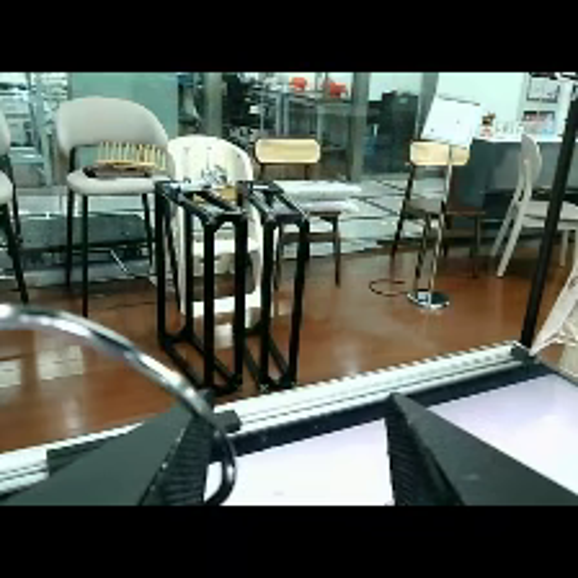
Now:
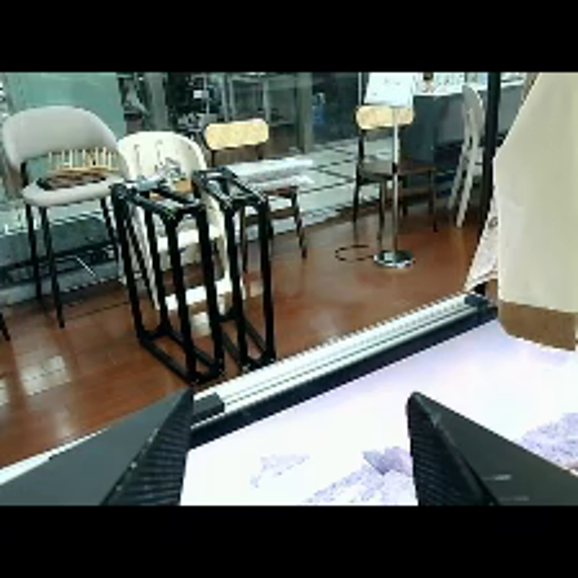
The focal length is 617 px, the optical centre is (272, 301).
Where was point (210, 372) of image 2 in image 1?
[227, 386]
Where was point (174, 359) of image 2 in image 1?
[192, 367]
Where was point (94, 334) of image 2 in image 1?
[115, 329]
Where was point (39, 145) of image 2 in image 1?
[91, 134]
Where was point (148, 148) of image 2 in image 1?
[198, 152]
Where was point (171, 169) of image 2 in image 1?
[218, 176]
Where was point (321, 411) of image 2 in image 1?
[343, 445]
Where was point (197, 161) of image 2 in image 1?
[244, 171]
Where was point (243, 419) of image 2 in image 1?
[260, 442]
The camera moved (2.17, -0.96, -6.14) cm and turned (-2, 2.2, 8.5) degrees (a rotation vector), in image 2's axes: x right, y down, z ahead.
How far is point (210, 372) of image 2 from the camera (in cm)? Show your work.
Same point in image 1: (227, 386)
Lens distortion: small
Without the rotation = (227, 386) rotated by (2, -2.2, -8.5) degrees = (215, 372)
Parallax in x = 215 - 210 = 5 px, too small to triangulate
Depth by eye ≈ 219.1 cm
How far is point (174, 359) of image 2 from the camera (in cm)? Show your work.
Same point in image 1: (192, 367)
Lens distortion: small
Without the rotation = (192, 367) rotated by (2, -2.2, -8.5) degrees = (177, 359)
Parallax in x = 177 - 174 = 3 px, too small to triangulate
Depth by eye ≈ 228.7 cm
